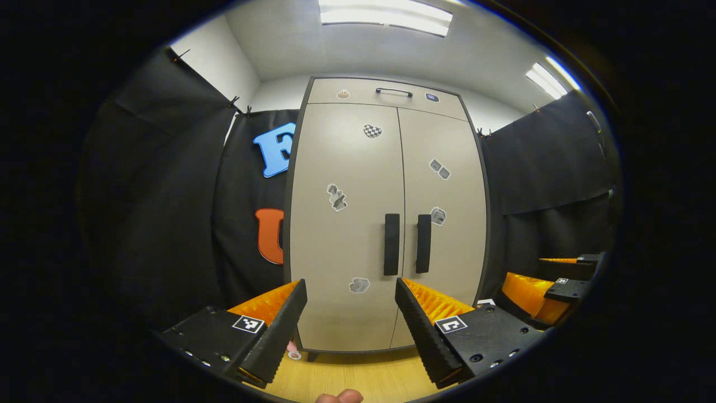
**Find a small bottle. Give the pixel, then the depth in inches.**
Small bottle not found

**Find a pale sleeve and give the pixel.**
Not found

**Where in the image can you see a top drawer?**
[386, 92]

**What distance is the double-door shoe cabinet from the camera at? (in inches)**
13.8 inches

